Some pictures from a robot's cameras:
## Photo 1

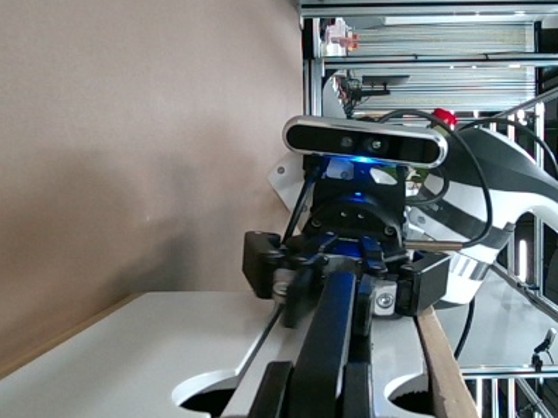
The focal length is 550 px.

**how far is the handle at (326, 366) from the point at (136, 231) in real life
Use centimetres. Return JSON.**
{"result_cm": 30.5}

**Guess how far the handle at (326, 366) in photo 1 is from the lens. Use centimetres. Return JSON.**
{"result_cm": 14.7}

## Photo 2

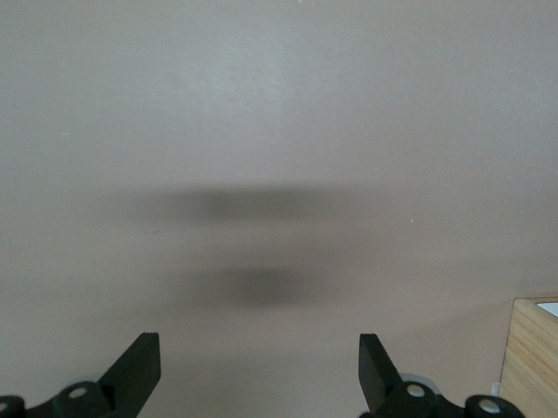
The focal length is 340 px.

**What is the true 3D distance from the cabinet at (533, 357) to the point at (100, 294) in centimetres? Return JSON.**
{"result_cm": 42.5}

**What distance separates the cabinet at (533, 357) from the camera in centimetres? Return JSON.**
{"result_cm": 33.5}

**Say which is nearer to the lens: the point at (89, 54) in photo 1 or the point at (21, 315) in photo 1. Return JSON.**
{"result": "point at (21, 315) in photo 1"}

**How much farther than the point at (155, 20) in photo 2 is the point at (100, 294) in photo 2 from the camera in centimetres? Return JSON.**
{"result_cm": 4.6}

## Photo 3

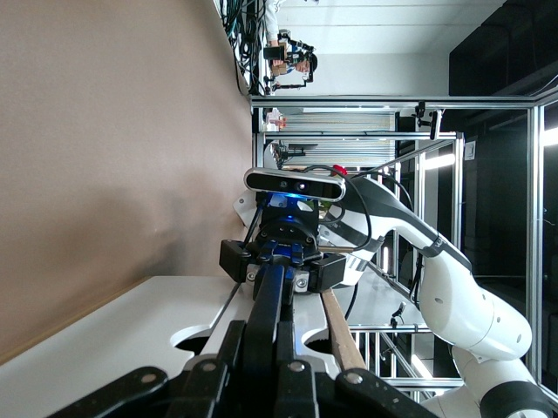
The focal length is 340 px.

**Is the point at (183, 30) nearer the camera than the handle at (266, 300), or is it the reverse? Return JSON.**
{"result": "handle at (266, 300)"}

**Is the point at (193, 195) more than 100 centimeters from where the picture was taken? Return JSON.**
{"result": false}

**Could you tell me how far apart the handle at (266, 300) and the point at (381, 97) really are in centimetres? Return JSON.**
{"result_cm": 135.9}

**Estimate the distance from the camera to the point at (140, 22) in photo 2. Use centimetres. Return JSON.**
{"result_cm": 26.1}

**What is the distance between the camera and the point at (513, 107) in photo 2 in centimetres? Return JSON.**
{"result_cm": 30.5}

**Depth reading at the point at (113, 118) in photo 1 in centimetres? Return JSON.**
{"result_cm": 39.1}

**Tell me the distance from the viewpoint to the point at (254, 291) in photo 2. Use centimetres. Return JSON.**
{"result_cm": 32.1}

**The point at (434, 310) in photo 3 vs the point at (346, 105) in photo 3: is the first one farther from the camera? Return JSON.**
{"result": false}

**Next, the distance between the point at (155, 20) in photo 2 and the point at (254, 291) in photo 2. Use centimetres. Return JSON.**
{"result_cm": 24.4}

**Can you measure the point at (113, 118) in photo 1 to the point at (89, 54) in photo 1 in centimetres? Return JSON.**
{"result_cm": 4.9}

